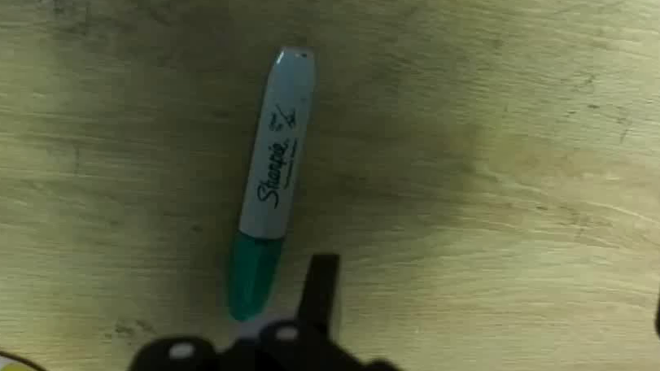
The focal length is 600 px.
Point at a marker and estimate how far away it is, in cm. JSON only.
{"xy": [290, 80], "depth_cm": 24.6}
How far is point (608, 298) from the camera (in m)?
0.388
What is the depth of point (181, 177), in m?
0.265
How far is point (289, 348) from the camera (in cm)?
11.1
